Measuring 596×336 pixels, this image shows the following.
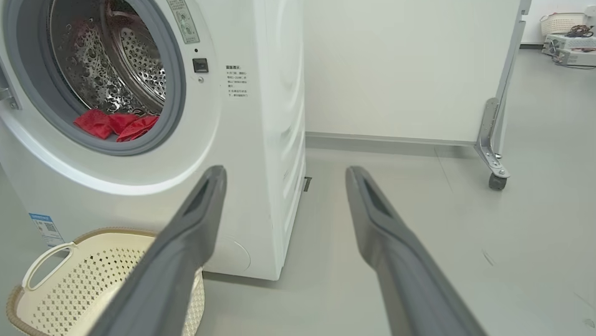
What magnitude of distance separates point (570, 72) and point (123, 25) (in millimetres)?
2811

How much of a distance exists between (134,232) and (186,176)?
191 millimetres

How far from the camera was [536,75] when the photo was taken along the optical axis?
7.022 ft

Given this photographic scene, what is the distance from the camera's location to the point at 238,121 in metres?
0.456

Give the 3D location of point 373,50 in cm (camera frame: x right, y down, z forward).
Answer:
(23.4, -36.4, 96.6)

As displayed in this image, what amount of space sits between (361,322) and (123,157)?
536 millimetres

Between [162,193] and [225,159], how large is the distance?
0.157m

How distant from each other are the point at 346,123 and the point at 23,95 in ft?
2.918

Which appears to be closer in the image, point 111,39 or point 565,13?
point 111,39

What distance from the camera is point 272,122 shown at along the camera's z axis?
19.05 inches

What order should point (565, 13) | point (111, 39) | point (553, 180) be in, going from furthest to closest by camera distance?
point (565, 13), point (553, 180), point (111, 39)

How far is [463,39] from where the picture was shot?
91.8 cm

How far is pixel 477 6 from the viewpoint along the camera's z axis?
0.874 m

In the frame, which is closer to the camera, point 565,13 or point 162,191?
point 162,191

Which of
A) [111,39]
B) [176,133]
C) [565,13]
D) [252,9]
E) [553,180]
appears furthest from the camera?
[565,13]

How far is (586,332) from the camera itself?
536mm

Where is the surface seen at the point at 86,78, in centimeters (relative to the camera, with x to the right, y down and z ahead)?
(-50.9, -21.6, 69.3)

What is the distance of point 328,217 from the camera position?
2.769ft

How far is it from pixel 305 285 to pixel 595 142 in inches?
51.18

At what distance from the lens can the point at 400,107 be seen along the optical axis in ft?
3.418

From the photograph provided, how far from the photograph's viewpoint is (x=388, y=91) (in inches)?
40.19

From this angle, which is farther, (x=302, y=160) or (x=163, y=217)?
(x=302, y=160)

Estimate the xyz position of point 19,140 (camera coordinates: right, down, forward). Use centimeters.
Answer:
(-54.3, -5.3, 54.3)
